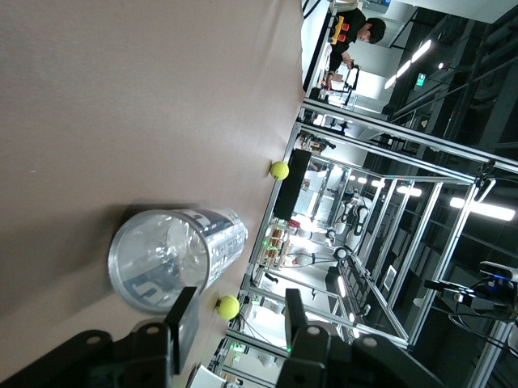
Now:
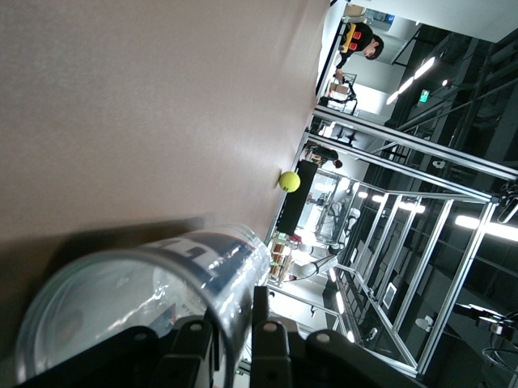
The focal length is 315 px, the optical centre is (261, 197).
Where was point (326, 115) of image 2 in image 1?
[315, 108]
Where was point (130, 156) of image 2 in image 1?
[154, 164]
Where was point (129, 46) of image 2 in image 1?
[154, 111]
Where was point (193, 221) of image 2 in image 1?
[190, 205]
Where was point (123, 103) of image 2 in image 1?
[151, 138]
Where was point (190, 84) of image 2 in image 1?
[185, 118]
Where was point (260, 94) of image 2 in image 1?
[238, 107]
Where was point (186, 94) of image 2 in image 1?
[183, 124]
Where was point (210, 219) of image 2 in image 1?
[204, 204]
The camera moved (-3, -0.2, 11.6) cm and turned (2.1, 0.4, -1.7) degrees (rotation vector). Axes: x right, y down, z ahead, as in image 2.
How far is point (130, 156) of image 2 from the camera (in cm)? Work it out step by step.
In image 1: (154, 164)
Lens distortion: small
With the camera's turn undone = (154, 164) rotated by (-2.1, -0.4, 1.7) degrees = (153, 172)
Shift in x = 153 - 130 = 23 px
Pixels from centre = 153 - 261 = -108 px
Depth = (focal length × move right - pixels from centre × move ahead) / shift = (315 × (-3) - (-108) × 11.6) / 23 = (-945 - (-1252.8)) / 23 = 307.8 / 23 = 13.4 cm
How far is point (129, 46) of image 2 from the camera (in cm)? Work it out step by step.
In image 1: (154, 111)
Lens distortion: small
With the camera's turn undone = (154, 111) rotated by (-2.1, -0.4, 1.7) degrees = (155, 120)
Shift in y = 120 - 46 = 74 px
Pixels from centre = 120 - 197 = -77 px
Depth = (focal length × move down - pixels from centre × move ahead) / shift = (315 × (-0.2) - (-77) × 11.6) / 74 = (-63 - (-893.2)) / 74 = 830.2 / 74 = 11.2 cm
